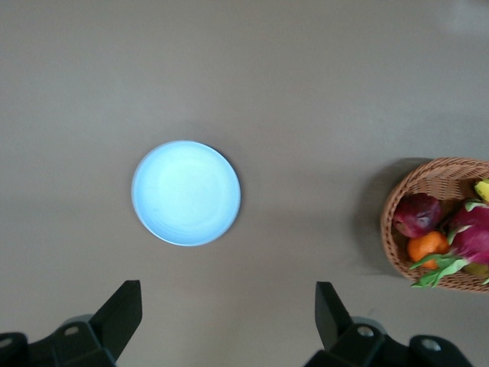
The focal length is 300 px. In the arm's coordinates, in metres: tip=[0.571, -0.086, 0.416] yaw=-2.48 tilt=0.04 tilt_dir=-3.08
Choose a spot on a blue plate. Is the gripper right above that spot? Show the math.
Blue plate: pixel (186, 185)
Spot straight below the gripper: (234, 196)
Offset right in the image ~ -0.092 m
Offset up in the image ~ 0.021 m
Image right, in the arm's axes = (cos(yaw), sin(yaw)) = (cos(-2.48), sin(-2.48)) = (-0.789, -0.614)
Image up, in the arm's axes = (-sin(yaw), cos(yaw)) = (0.614, -0.789)
Move = offset right * image right + offset up * image up = -0.092 * (-0.789, -0.614) + 0.021 * (0.614, -0.789) = (0.085, 0.040) m
Goal = tip + move = (0.571, -0.086) + (0.085, 0.040) = (0.656, -0.046) m
Length of the move = sqrt(0.085**2 + 0.040**2) = 0.094 m
Lined up (within 0.02 m)? 0.094 >= 0.02, so no
